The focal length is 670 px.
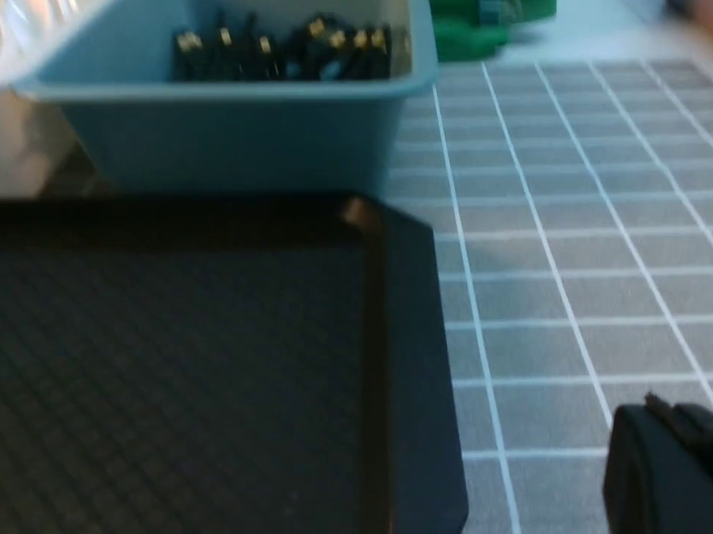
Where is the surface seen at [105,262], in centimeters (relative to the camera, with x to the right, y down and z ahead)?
(-13.3, -0.2, 37.2)

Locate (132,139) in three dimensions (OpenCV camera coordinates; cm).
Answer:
(-12.5, -7.2, 39.3)

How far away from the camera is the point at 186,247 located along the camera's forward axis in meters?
0.380

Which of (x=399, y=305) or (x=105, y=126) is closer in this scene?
(x=399, y=305)

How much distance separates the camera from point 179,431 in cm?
28.0

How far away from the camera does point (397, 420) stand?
0.248 meters

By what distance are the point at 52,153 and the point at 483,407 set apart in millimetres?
332

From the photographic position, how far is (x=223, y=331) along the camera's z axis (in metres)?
0.325

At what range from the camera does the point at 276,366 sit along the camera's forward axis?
30.5cm

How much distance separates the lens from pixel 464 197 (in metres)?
0.414

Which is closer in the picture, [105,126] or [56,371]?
[56,371]

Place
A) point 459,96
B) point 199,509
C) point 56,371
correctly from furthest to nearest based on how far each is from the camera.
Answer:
1. point 459,96
2. point 56,371
3. point 199,509

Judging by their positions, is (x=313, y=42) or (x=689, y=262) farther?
(x=313, y=42)

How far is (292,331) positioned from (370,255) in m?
0.066

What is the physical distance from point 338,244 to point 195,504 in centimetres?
16.5

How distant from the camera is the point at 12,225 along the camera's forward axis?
40.5 centimetres

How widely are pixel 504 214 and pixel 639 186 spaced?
92 mm

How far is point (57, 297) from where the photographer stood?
0.352 m

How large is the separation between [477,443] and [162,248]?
20.7 cm

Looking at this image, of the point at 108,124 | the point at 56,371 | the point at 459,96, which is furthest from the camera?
the point at 459,96

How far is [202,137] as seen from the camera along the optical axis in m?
0.389

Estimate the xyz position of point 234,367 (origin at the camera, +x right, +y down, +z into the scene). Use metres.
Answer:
(-0.054, 0.045, 0.306)

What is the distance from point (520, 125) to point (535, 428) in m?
0.276
